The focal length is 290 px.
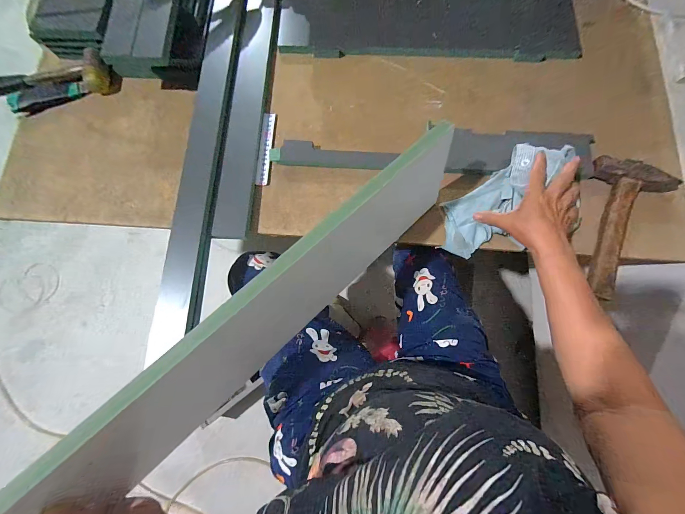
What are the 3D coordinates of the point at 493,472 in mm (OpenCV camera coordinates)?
(107, 152, 203)

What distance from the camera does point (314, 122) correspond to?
0.522m

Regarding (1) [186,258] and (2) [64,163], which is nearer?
(1) [186,258]

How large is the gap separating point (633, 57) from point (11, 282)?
1779 mm

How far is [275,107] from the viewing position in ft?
1.726

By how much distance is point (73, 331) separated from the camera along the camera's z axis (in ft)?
3.145

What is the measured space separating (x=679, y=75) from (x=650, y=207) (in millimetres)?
263

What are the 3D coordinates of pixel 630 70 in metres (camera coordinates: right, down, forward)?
(0.510, -0.331, 0.510)

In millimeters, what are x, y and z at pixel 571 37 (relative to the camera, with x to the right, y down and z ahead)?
(434, -414, 545)

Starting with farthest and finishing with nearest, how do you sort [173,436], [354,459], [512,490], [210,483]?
1. [210,483]
2. [173,436]
3. [354,459]
4. [512,490]

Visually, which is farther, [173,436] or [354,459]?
[173,436]

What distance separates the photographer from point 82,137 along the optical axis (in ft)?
1.663

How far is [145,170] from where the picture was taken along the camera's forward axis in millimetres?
508

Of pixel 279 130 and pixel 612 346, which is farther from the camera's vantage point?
pixel 279 130

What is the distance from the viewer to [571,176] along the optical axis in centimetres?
42.5

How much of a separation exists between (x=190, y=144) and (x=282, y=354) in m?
0.375

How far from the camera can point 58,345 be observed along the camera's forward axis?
0.952 metres

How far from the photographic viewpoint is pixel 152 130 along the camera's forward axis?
1.724 ft

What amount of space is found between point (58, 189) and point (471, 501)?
698 mm

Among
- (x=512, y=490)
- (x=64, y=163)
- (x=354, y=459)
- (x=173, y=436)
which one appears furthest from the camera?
(x=64, y=163)

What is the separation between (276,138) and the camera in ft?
1.685

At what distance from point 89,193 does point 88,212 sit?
0.033 meters

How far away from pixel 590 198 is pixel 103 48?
90.7 cm
